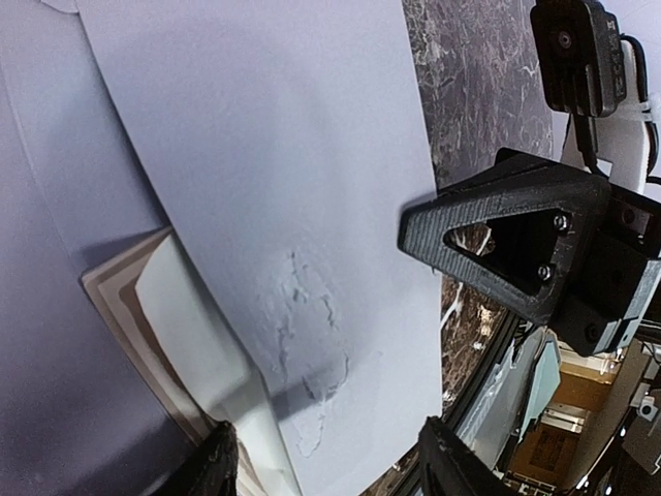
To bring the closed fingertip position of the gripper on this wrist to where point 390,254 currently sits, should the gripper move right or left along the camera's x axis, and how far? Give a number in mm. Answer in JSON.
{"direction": "right", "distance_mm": 22}

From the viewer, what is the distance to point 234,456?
7.2 cm

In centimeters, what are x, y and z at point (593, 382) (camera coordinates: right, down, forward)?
(389.0, 190.7, 379.3)

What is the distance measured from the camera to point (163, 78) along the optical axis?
0.065m

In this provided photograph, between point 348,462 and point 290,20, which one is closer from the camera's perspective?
point 290,20

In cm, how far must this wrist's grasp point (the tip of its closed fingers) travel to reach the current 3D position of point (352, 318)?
4.0

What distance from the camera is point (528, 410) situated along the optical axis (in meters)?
0.636

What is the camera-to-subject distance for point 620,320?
0.104 m

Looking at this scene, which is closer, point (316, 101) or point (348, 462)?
point (316, 101)

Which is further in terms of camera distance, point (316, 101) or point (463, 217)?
point (463, 217)

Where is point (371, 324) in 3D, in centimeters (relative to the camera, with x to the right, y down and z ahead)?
(1.8, 2.7, 12.6)

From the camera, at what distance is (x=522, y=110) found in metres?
0.288

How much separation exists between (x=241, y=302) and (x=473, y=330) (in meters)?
0.216

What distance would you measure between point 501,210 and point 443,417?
193mm

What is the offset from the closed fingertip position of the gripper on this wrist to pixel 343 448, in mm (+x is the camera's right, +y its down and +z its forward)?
(7, 31, 42)

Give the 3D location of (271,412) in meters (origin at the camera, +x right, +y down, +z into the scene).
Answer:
(-0.015, 0.050, 0.099)

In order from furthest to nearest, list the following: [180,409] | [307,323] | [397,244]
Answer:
1. [397,244]
2. [307,323]
3. [180,409]

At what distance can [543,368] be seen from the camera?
2.181 ft

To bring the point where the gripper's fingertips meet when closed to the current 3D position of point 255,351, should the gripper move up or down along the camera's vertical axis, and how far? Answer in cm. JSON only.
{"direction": "up", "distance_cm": 2.7}

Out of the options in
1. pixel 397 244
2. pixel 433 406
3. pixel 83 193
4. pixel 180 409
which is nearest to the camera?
pixel 83 193

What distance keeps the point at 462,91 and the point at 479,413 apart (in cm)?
30.6

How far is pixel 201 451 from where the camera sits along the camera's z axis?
72 mm

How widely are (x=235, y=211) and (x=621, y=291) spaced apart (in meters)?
0.144

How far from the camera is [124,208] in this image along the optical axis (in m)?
0.064

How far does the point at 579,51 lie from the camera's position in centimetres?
10.0

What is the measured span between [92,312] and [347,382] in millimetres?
91

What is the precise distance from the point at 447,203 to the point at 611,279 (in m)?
0.080
